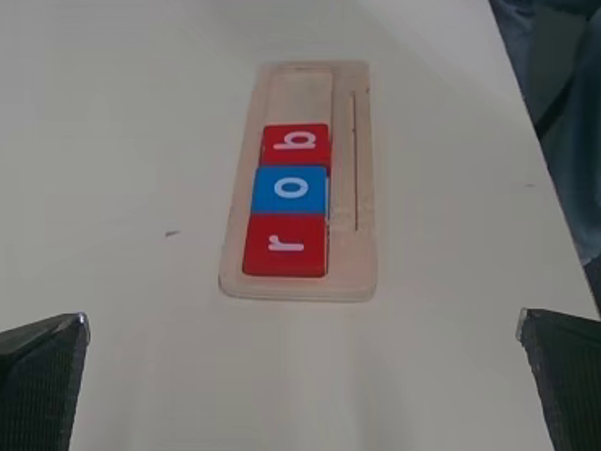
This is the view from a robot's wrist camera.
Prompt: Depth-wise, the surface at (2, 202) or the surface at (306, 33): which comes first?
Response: the surface at (2, 202)

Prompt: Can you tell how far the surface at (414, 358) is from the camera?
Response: 21.4cm

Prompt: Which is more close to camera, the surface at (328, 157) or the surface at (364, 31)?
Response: the surface at (328, 157)

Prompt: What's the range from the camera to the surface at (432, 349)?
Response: 21.6cm

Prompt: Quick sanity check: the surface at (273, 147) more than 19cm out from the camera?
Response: yes

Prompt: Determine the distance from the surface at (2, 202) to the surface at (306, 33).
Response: 19.8cm

